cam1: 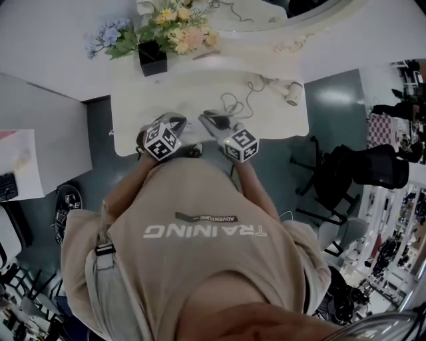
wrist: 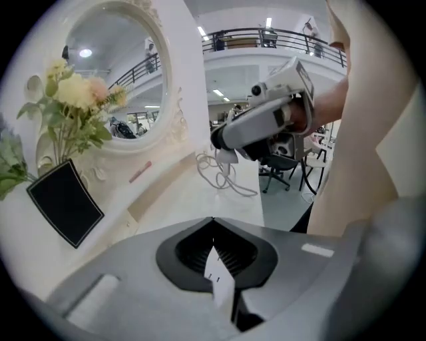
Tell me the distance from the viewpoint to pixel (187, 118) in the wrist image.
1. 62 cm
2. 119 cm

1. 62 cm

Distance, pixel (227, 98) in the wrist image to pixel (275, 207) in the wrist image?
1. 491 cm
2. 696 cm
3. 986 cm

1. 491 cm

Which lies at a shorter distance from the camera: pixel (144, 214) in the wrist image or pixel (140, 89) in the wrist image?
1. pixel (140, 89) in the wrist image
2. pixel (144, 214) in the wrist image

2. pixel (144, 214) in the wrist image

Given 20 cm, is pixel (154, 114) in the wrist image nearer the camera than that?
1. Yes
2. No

2. No

